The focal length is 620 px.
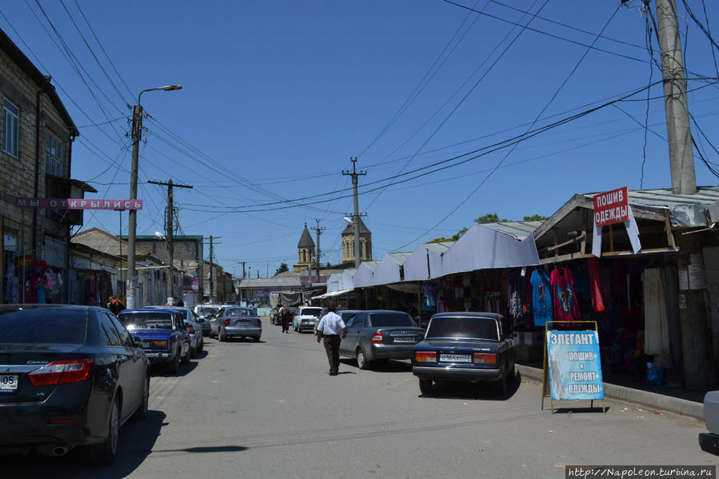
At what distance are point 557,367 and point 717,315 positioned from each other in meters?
3.55

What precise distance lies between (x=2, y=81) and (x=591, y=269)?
17.5m

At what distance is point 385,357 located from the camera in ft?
53.7

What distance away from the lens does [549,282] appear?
1365cm

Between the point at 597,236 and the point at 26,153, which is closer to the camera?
the point at 597,236

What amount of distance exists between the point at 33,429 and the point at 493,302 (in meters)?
15.0

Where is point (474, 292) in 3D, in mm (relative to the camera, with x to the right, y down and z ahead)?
(3766, 1726, 20234)

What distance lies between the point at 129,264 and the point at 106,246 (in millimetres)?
32978

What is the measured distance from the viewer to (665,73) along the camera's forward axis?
11.9 m

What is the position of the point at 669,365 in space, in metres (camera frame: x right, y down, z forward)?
(5.77, 2.36, 11.53)

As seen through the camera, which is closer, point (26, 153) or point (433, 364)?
point (433, 364)

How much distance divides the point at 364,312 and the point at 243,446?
35.3 feet

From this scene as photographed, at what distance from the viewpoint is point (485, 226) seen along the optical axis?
15742mm

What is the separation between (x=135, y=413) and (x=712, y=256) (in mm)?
9963

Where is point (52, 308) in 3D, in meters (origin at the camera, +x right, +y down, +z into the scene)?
(-3.47, 0.78, 7.00)

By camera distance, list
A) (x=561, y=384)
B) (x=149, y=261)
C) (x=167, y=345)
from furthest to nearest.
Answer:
(x=149, y=261) > (x=167, y=345) > (x=561, y=384)

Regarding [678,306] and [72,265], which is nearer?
[678,306]

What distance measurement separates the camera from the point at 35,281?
20.6 metres

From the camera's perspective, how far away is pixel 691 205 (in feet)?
32.5

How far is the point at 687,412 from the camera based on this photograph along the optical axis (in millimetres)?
9086

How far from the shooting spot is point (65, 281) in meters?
24.8

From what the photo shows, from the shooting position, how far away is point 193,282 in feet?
255

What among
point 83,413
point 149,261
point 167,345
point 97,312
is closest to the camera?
point 83,413
